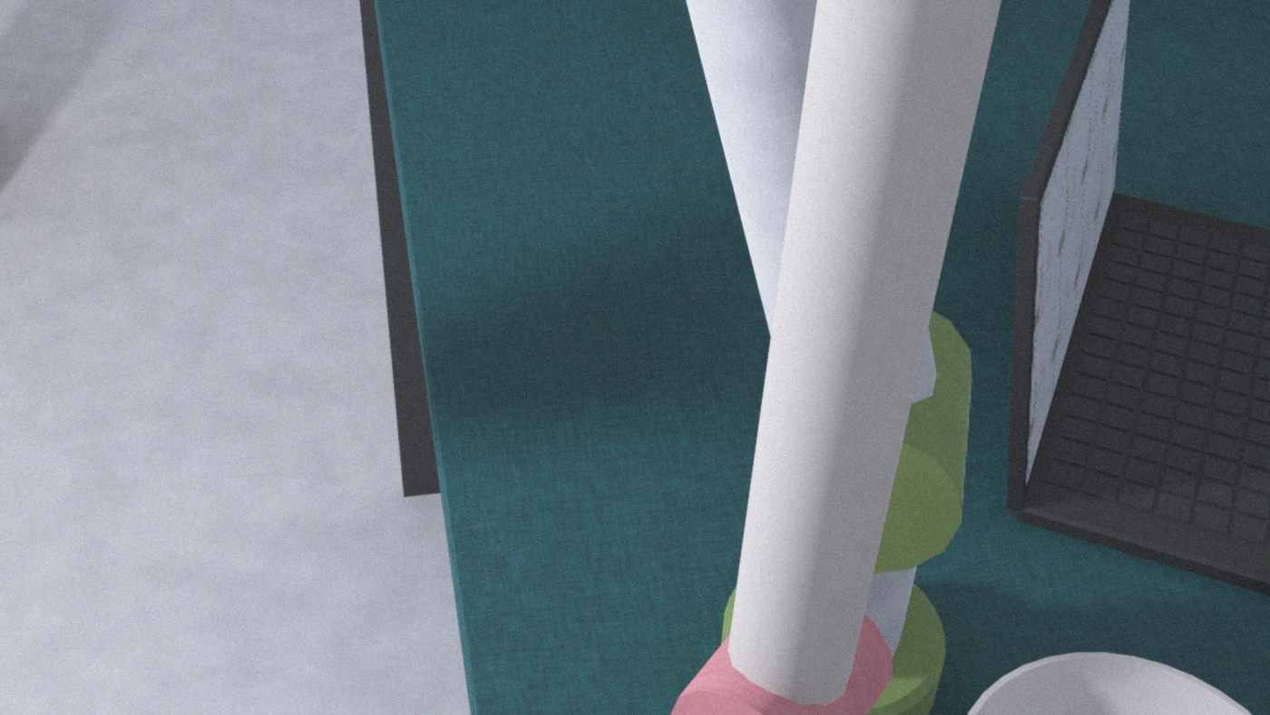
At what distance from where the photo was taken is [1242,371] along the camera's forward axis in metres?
0.908

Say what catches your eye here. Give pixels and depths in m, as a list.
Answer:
- laptop (1136, 348): 0.920 m

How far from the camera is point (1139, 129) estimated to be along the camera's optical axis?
3.681 ft

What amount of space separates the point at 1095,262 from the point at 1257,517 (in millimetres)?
217

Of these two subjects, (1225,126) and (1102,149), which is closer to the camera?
(1102,149)

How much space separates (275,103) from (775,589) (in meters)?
2.037

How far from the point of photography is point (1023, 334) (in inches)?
29.72

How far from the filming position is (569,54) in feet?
3.844

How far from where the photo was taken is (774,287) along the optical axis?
1.907ft

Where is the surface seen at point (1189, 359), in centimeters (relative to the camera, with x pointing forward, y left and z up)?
(91.6, -32.0, -0.1)

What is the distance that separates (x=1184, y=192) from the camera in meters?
1.064

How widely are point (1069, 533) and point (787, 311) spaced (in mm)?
463

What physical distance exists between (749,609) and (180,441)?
1455 mm

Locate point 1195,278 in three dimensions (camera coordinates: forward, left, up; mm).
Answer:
(973, -343, 49)

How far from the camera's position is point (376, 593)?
1.669 m

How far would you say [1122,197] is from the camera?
3.402 feet

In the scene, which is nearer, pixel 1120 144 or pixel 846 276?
pixel 846 276
